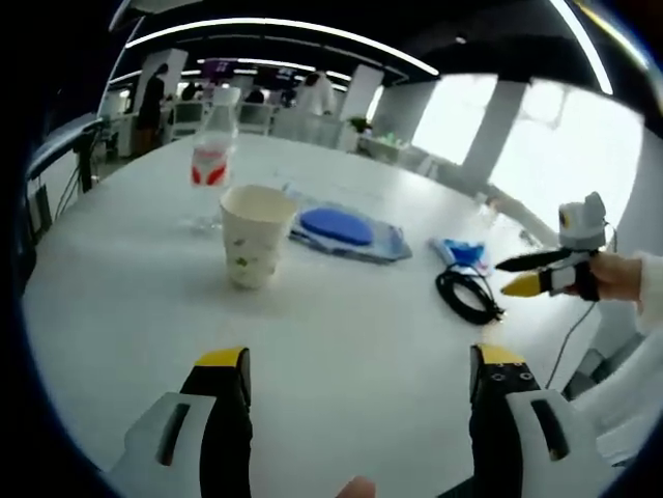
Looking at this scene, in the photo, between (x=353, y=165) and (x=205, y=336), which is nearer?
(x=205, y=336)

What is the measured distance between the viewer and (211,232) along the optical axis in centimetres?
23.8

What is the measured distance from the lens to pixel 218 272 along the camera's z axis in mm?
195

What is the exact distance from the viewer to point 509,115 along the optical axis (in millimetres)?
1909

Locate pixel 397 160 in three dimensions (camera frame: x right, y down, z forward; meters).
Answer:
(0.595, -1.286, 2.739)

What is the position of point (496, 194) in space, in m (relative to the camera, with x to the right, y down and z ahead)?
(1.767, -0.752, 2.220)

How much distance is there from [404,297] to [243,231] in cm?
19.5

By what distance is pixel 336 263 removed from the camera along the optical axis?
0.899ft

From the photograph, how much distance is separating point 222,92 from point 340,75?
6000 millimetres

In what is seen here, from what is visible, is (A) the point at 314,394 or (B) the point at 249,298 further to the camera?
(B) the point at 249,298

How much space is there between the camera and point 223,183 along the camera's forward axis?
20.9cm

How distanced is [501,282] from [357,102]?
18.455 feet

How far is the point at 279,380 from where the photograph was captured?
13.7 cm

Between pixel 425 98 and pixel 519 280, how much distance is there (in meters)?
4.883

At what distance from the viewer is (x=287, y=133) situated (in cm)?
117.8

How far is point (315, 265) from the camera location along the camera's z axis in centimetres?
25.7

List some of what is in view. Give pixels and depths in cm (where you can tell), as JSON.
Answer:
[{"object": "white table", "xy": [342, 322], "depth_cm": 20.3}, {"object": "clear plastic bottle", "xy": [215, 156]}, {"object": "paper cup", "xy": [255, 234], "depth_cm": 15.7}, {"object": "small blue packet", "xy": [462, 252], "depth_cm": 38.3}, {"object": "coiled black cable", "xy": [468, 293]}]

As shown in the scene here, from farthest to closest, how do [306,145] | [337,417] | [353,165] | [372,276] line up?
[306,145]
[353,165]
[372,276]
[337,417]
